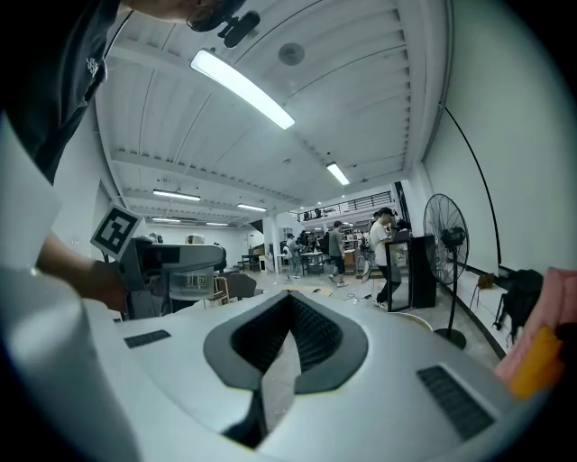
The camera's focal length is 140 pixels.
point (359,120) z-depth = 167 centimetres
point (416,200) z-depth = 293 centimetres
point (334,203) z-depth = 552 centimetres
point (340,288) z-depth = 302 centimetres
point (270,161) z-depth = 270 centimetres
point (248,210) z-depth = 533 centimetres
